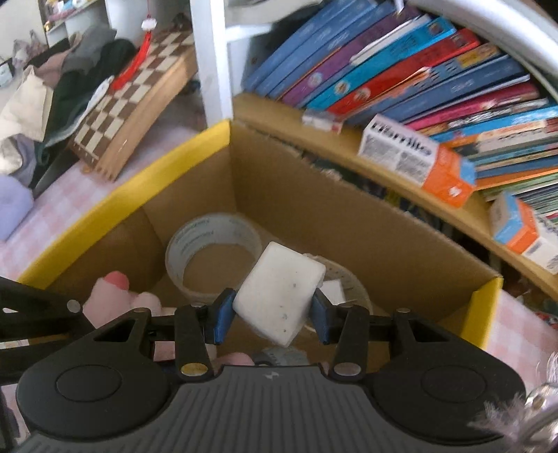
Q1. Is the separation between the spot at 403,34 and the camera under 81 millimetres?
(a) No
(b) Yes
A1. (a) No

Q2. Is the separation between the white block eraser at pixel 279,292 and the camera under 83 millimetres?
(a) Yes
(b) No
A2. (b) No

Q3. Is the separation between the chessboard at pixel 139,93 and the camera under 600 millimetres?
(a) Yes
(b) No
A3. (a) Yes

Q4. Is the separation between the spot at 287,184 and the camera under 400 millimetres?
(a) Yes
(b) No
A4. (a) Yes

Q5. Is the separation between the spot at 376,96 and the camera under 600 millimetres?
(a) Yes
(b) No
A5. (a) Yes

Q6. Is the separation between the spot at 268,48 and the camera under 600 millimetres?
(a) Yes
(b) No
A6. (a) Yes

